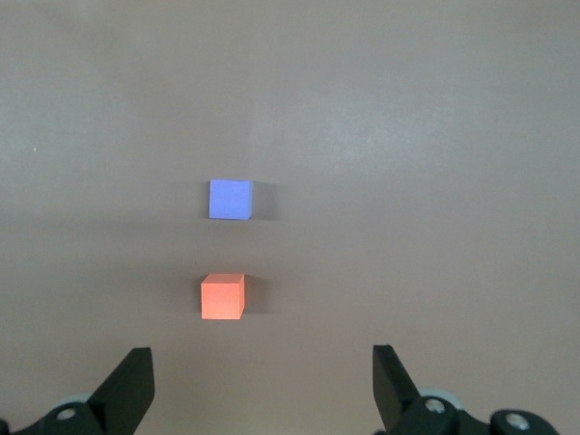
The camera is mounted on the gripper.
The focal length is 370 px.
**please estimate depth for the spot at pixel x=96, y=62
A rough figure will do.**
I'd estimate 0.61 m.

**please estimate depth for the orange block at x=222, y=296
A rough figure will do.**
I'd estimate 0.60 m.

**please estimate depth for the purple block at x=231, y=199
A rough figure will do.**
I'd estimate 0.58 m.

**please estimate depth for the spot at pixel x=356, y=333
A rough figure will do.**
I'd estimate 0.67 m.

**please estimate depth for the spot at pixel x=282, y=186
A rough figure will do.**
I'd estimate 0.64 m.

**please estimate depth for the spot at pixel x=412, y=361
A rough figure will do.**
I'd estimate 0.67 m.

